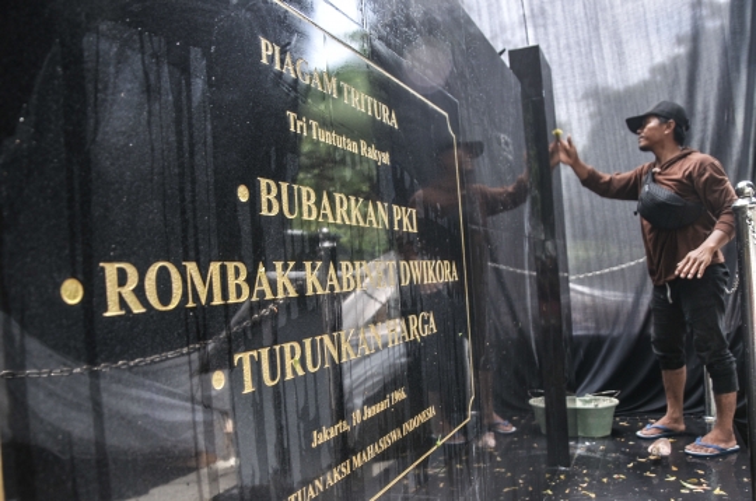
I'd like to know which is nearer the camera: the spot at pixel 59,283 or the dark trousers.
A: the spot at pixel 59,283
B: the dark trousers
Answer: A
How far do you reckon the black cap located at 664,112 is from the brown jacket located at 688,186?
A: 0.4 m
B: 0.6 m
C: 0.9 m
D: 1.4 m
Answer: A
Of the spot at pixel 609,328 and the black cap, which lies nearer to the camera?
A: the black cap
B: the spot at pixel 609,328
Answer: A
please estimate depth for the man cleaning plaque located at 681,260
A: 9.5 m
B: 4.4 m
C: 2.0 m
Answer: B
